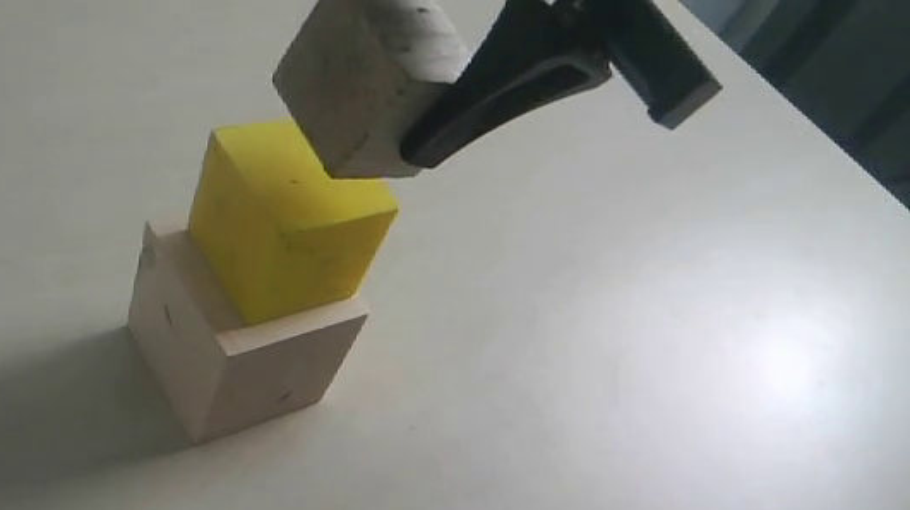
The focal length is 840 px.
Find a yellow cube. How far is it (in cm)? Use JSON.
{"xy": [290, 235], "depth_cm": 32.0}
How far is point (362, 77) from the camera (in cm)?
28.2
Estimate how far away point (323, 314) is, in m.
0.380
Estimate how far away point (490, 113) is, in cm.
28.7
